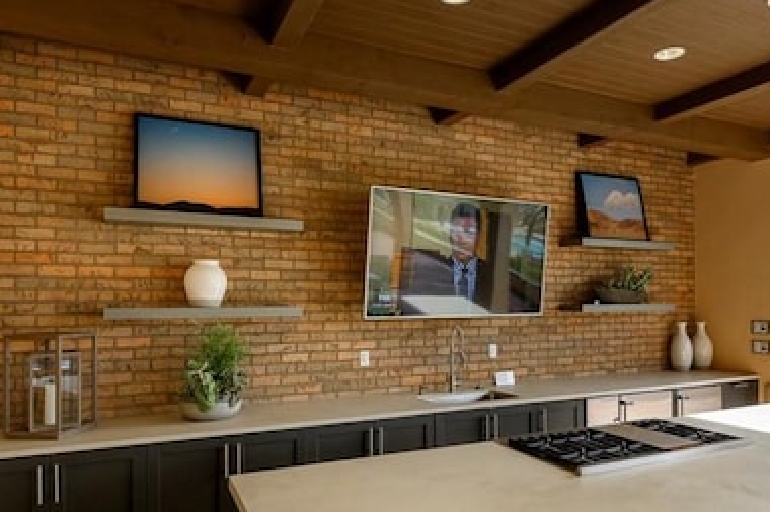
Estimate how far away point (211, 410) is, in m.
3.293
